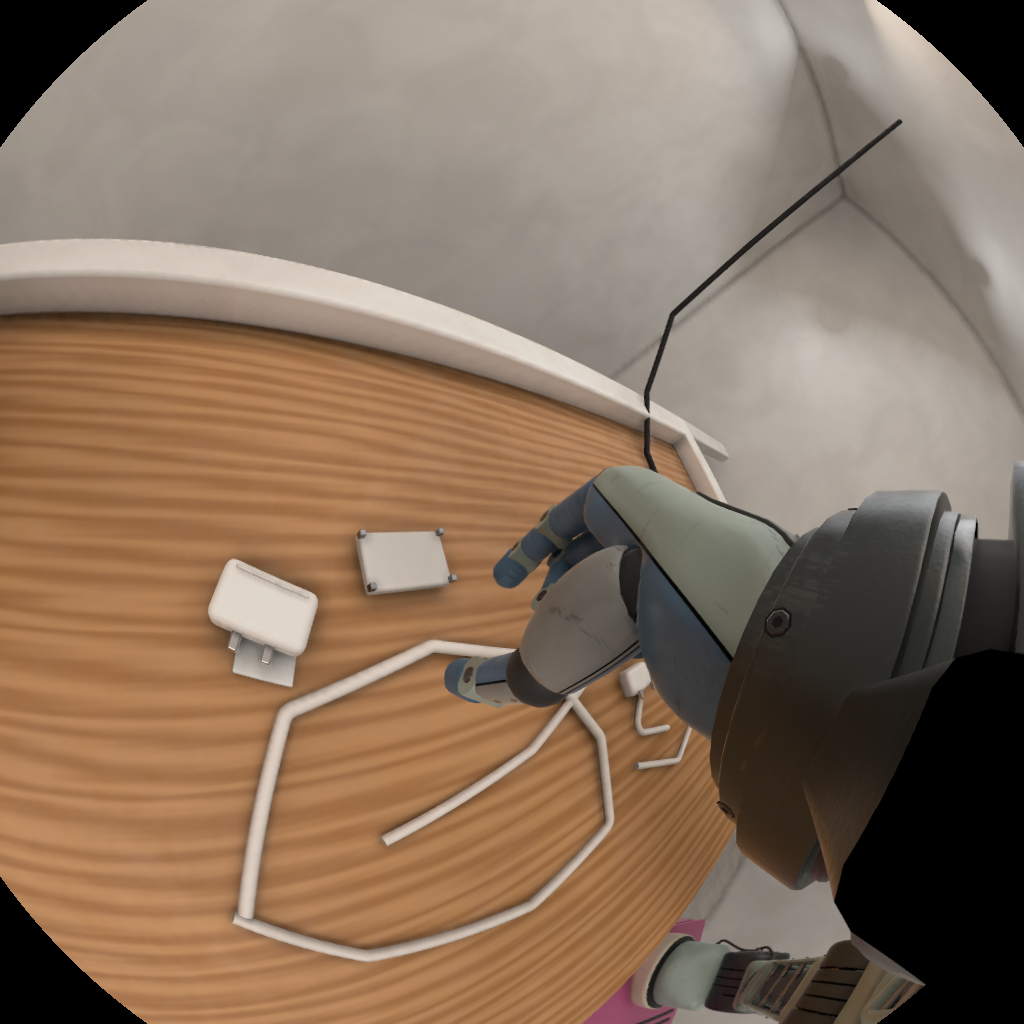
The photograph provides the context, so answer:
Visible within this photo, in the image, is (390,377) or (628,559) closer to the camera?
(628,559)

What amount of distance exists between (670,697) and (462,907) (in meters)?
0.346

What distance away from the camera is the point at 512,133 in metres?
0.886

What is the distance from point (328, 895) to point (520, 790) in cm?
20.5

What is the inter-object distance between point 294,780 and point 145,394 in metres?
0.362

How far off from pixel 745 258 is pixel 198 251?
2.632 meters

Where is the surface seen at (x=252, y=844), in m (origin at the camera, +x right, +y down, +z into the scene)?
(-0.175, 0.224, 0.140)

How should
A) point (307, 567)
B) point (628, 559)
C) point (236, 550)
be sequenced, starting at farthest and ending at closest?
point (307, 567), point (236, 550), point (628, 559)

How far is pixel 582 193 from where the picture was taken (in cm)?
119.8

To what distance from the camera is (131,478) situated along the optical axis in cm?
19.9

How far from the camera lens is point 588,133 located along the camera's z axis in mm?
920

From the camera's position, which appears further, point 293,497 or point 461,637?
point 461,637

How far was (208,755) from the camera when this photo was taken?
162 mm

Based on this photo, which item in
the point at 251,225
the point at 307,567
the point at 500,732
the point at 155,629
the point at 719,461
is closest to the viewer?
the point at 155,629

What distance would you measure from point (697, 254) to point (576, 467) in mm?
1940

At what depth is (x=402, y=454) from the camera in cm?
40.8

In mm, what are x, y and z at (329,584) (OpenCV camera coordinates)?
(-154, 61, 290)

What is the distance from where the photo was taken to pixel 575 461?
2.114 ft

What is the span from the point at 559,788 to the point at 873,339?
8.119 ft

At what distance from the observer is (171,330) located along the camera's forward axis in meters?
0.263

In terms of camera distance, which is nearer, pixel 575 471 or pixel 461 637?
pixel 461 637

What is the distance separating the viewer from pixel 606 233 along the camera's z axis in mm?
1426

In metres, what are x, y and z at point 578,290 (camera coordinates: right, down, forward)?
(0.351, -1.169, 1.746)
